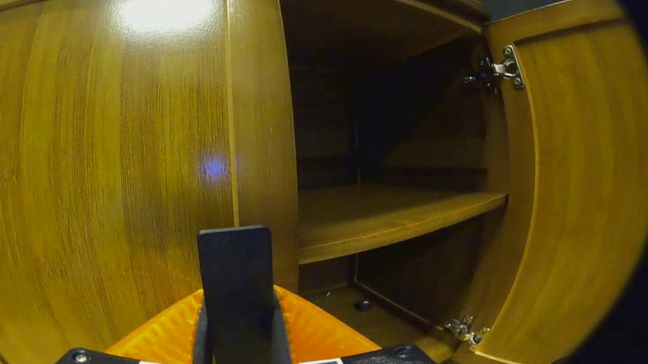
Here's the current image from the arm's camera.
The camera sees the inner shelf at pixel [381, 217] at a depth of 25 centimetres.
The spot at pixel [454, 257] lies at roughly 37 centimetres from the camera.
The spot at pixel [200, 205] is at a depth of 13 centimetres.
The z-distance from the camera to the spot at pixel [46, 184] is 9 centimetres.
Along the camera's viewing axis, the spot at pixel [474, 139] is 33 centimetres out.
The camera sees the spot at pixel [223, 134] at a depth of 13 centimetres.
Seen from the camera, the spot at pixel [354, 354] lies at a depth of 8 centimetres.
